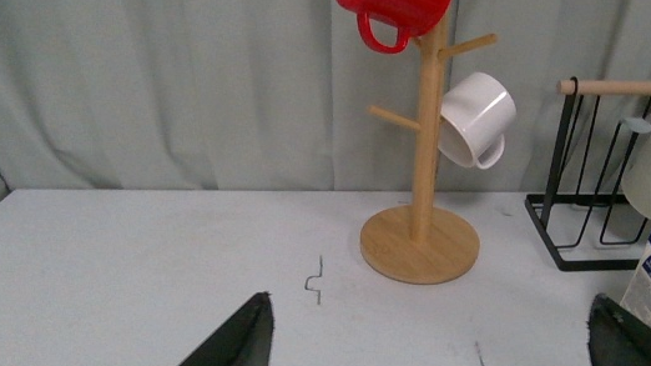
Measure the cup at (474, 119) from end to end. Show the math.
Actual size ~ 8.8 cm
Opposite edges: (459, 164), (489, 76)
Size in pixels = sqrt((489 - 459)**2 + (164 - 76)**2) = 93 px
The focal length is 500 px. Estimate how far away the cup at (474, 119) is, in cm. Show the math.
Depth = focal length * actual size / size in pixels = 500 * 8.8 / 93 = 47.3 cm
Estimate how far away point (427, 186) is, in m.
0.488
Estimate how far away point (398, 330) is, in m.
0.439
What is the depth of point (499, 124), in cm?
47.7
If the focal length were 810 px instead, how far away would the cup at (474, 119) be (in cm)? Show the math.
Depth = focal length * actual size / size in pixels = 810 * 8.8 / 93 = 76.6 cm
